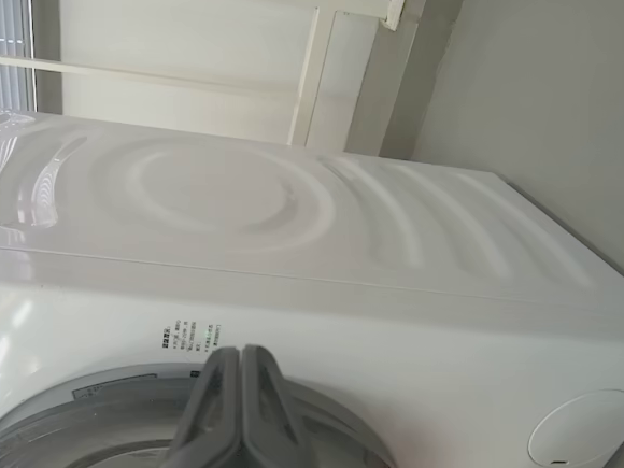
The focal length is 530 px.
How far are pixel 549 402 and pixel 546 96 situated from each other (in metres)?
0.501

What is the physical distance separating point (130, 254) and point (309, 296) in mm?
161

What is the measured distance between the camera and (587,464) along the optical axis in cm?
57.1

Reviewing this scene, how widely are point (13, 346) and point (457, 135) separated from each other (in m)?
0.895

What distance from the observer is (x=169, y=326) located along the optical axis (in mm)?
414

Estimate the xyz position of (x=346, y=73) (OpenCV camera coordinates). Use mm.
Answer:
(73, -384, 1392)

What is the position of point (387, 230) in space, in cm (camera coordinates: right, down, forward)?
(7.9, -0.2, 61.2)

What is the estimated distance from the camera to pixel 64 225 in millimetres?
475

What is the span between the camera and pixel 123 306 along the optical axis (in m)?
0.400

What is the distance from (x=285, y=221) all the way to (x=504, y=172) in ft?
1.576

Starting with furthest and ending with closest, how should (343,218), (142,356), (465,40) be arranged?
(465,40)
(343,218)
(142,356)

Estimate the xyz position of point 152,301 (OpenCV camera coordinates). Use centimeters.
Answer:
(-12.7, 5.2, 40.3)

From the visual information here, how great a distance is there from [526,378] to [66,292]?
40.9 cm

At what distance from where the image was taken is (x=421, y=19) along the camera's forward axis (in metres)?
1.157

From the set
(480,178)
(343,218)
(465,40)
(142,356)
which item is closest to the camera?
(142,356)

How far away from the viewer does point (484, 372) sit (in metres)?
0.487

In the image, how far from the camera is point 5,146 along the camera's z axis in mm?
624

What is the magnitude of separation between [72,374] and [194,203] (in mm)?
233

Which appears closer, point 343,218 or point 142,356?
point 142,356

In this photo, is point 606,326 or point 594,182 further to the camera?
point 594,182

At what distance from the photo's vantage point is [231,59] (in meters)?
1.320

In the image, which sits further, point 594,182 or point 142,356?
point 594,182

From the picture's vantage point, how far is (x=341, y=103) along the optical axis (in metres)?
1.419
